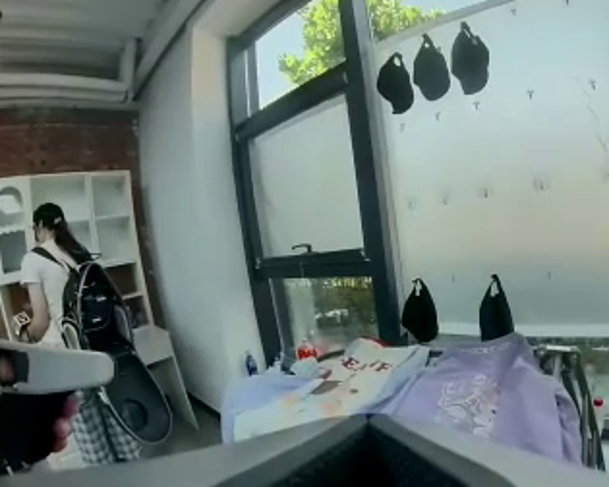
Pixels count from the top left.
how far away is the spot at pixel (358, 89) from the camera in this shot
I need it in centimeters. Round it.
112 centimeters
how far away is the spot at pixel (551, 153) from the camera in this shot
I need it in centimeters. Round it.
71 centimeters
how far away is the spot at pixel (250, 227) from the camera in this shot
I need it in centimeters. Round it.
178 centimeters
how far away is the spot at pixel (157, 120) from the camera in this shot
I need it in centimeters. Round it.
209 centimeters
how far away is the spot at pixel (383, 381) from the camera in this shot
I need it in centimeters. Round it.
61 centimeters
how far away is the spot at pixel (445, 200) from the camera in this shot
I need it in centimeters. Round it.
101 centimeters
